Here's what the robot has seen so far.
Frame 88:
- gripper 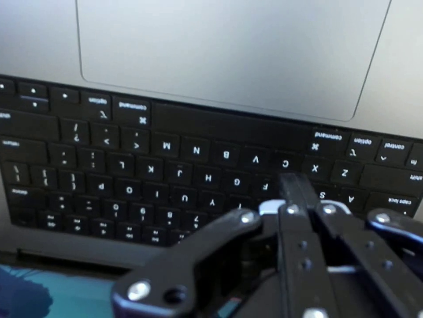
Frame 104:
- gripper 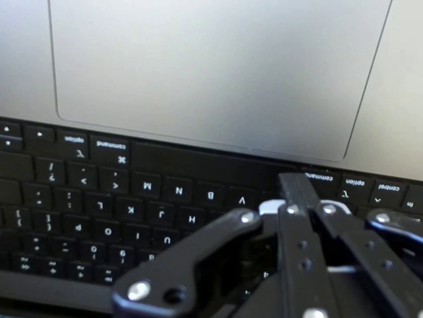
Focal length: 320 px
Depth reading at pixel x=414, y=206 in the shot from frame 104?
Approx. 18.2 centimeters
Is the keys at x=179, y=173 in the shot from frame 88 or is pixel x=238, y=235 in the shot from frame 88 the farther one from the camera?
The keys at x=179, y=173 in the shot from frame 88
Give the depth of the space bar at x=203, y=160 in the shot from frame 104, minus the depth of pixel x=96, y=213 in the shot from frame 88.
-5.1 centimeters
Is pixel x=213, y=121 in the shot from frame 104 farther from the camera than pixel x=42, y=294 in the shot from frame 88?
No
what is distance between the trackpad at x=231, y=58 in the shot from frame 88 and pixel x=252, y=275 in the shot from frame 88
Approx. 11.5 centimeters
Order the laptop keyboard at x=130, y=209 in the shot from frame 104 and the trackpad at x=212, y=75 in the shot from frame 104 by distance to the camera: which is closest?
The trackpad
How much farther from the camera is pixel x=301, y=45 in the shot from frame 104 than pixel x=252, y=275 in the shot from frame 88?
3.4 centimeters
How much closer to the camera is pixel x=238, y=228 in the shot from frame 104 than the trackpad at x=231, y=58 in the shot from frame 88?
6.6 centimeters
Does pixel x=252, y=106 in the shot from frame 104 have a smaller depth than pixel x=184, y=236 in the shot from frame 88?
Yes
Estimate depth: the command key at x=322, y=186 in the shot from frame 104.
Approx. 18.4 centimeters
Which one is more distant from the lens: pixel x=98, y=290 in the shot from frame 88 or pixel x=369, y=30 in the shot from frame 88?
Pixel x=98, y=290 in the shot from frame 88
